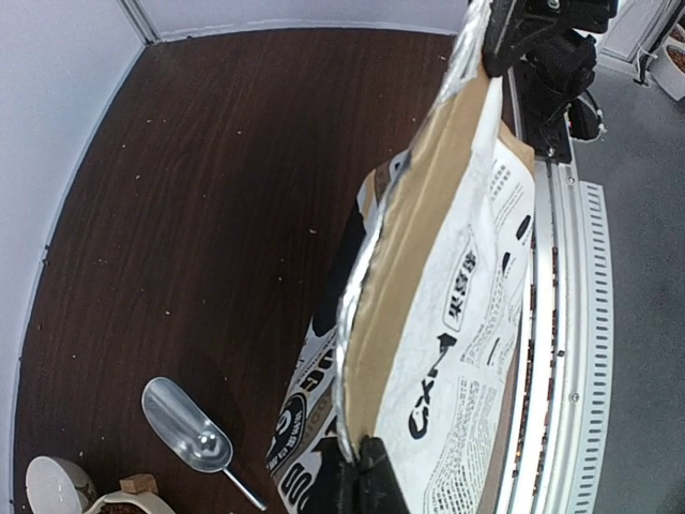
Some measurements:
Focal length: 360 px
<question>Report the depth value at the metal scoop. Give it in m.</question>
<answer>0.323m</answer>
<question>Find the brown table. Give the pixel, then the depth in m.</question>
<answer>(214, 193), 0.446m</answer>
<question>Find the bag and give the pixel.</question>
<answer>(460, 321)</answer>
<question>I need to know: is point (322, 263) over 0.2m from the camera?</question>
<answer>yes</answer>
